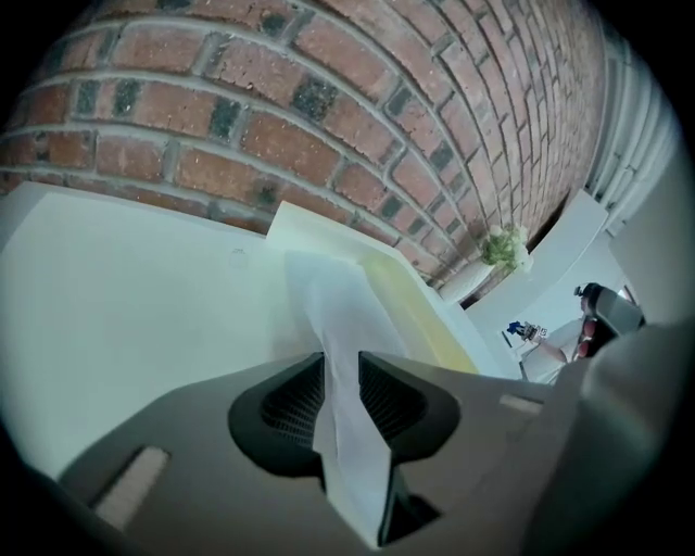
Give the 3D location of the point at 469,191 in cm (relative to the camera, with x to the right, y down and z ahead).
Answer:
(25.4, -17.3, 26.9)

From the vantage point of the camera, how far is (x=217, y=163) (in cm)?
12.4

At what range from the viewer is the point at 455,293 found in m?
0.469

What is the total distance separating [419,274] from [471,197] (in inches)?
9.57

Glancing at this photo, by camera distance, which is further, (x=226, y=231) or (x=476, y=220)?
(x=476, y=220)

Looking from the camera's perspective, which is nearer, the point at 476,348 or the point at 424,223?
the point at 424,223

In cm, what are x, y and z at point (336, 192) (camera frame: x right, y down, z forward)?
(-1.3, -10.8, 20.0)

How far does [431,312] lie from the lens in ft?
0.719

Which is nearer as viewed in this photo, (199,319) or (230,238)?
(199,319)

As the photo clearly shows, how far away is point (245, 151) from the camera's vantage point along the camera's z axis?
12.9 cm

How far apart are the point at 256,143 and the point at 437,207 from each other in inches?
11.97

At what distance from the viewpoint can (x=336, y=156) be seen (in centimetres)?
16.6

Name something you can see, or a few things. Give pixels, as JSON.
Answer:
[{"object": "sheet", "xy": [325, 292]}]

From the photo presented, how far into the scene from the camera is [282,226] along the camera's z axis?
174 mm

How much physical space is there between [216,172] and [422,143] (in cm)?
25.8

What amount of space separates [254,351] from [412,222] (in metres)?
0.306

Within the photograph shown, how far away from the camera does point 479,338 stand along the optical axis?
50.5 centimetres

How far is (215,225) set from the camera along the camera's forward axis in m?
0.157
